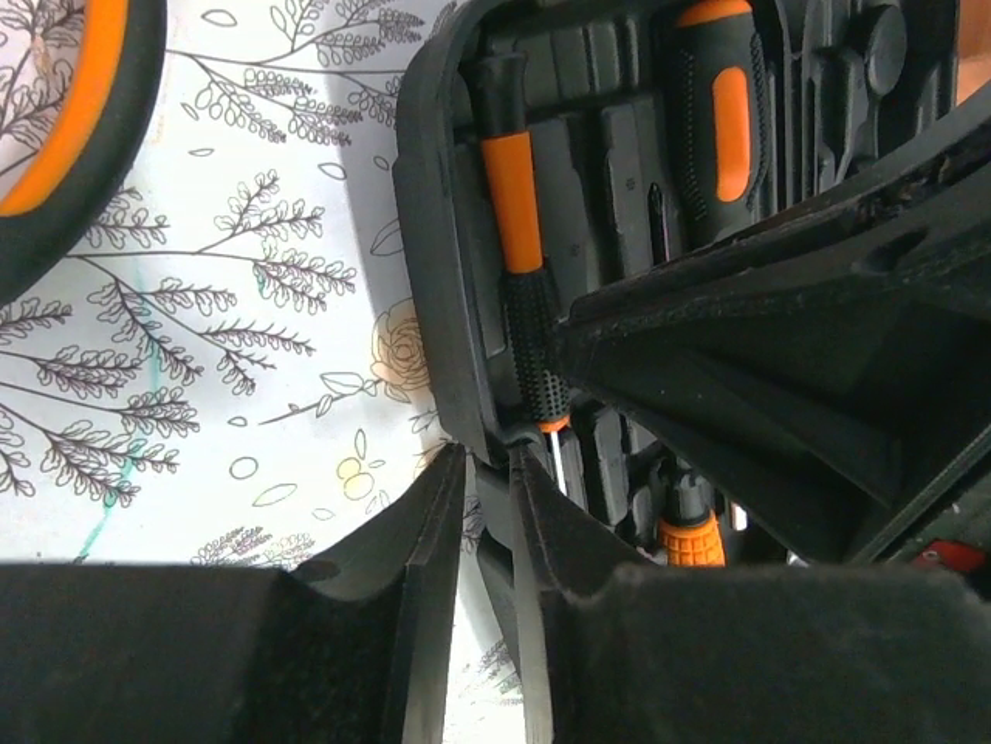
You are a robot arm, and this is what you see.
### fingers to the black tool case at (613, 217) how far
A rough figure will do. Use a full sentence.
The straight-line distance between the gripper tips and the black tool case is 3 inches.

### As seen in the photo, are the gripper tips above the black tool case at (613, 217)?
No.

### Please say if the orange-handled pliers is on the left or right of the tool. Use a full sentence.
To grasp the orange-handled pliers, the jaws have to slide left.

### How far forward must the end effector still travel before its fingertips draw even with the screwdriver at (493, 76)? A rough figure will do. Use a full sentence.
The axial distance from the jaws to the screwdriver at (493, 76) is 2 inches.

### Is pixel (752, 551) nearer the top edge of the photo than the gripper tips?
No.

